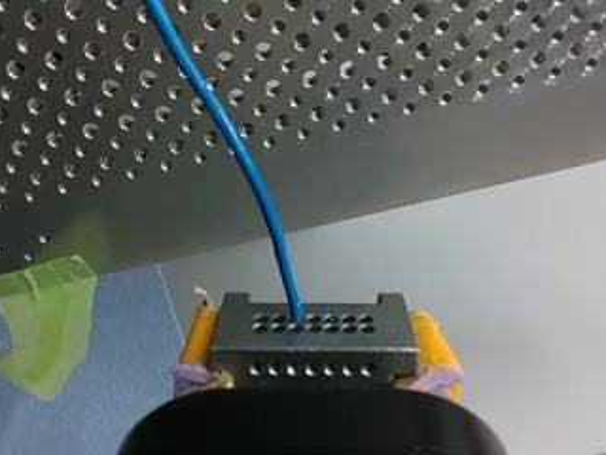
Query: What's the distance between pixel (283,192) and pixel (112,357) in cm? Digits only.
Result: 22.0
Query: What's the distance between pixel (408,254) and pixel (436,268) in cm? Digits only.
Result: 2.7
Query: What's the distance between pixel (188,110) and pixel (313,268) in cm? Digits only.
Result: 13.8
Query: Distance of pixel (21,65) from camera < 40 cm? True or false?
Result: true
